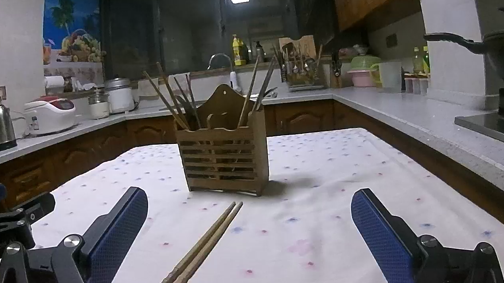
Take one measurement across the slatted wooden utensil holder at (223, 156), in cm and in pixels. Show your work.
Real span: about 19.1 cm
Edges: (217, 87), (225, 191)
Span in pixels = sqrt((225 - 217)^2 + (191 - 87)^2) = 104 px
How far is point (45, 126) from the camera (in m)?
1.044
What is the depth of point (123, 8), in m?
2.245
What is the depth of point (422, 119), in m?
0.508
